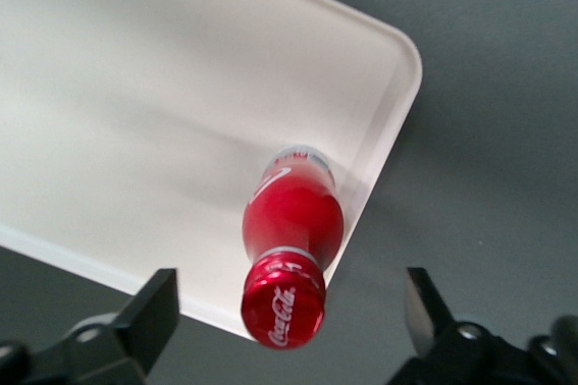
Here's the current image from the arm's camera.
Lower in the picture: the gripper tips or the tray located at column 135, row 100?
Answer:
the gripper tips
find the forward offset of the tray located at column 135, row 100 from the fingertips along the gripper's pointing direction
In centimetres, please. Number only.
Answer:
14.4
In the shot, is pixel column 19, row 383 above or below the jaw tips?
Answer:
below
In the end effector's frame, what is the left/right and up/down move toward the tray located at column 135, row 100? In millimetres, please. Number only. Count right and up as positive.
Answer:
-123, 66
